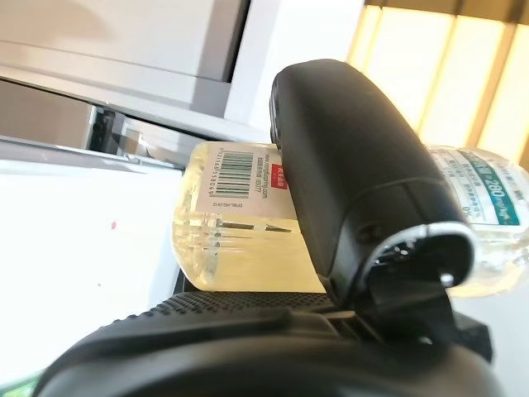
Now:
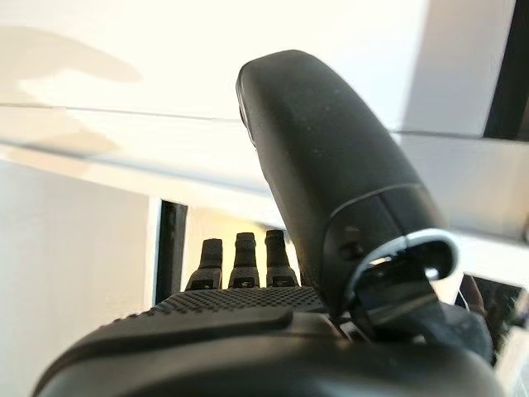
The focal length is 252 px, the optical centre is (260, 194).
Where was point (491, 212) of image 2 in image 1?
[234, 86]
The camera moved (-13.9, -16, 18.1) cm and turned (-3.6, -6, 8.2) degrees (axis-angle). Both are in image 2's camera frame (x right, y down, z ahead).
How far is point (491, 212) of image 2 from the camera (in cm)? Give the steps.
In image 1: (234, 86)
Lens distortion: small
Without the rotation = (234, 86) rotated by (3.6, 6, -8.2) degrees = (243, 71)
Parallax in x = 243 - 491 = -248 px
Pixels from centre = 243 - 260 = -17 px
Depth = (focal length * move right - pixels from centre * move ahead) / parallax = (252 * (-13.9) - (-17) * 18.1) / (-248) = (-3502.8 - (-307.7)) / (-248) = -3195.1 / (-248) = 12.9 cm
